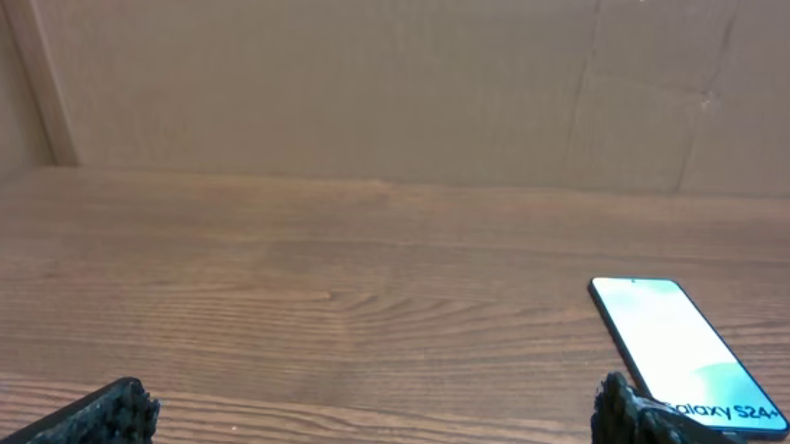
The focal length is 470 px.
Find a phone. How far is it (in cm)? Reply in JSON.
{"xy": [686, 368], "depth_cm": 32.1}
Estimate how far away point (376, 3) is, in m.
0.533
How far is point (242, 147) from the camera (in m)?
0.639
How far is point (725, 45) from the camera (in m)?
0.514
